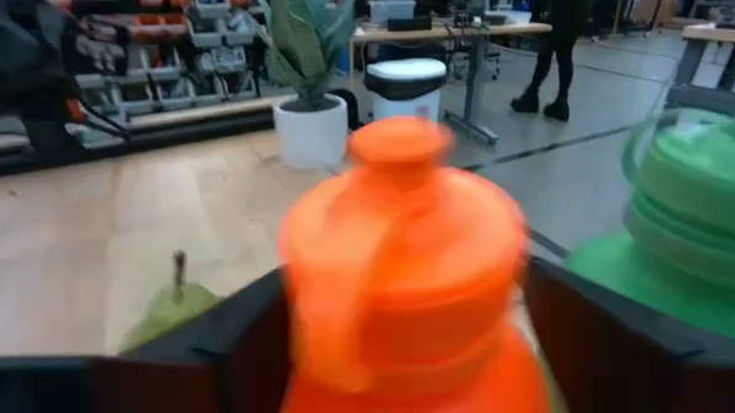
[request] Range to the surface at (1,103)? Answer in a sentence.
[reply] In camera coordinates, the surface at (1,103) has a depth of 49.1 cm.
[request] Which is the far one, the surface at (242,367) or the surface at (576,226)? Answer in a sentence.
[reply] From the camera's viewpoint, the farther of the surface at (242,367) and the surface at (576,226) is the surface at (576,226).
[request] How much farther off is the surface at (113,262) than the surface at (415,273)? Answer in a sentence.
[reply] Relative to the camera, the surface at (113,262) is deeper than the surface at (415,273) by 27.7 cm.
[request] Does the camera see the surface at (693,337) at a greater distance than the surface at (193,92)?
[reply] No
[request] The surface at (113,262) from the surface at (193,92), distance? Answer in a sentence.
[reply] The surface at (113,262) and the surface at (193,92) are 197.0 cm apart.
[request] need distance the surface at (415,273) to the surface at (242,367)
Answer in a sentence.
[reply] A string stretched from the surface at (415,273) to the surface at (242,367) would measure 3.8 cm.
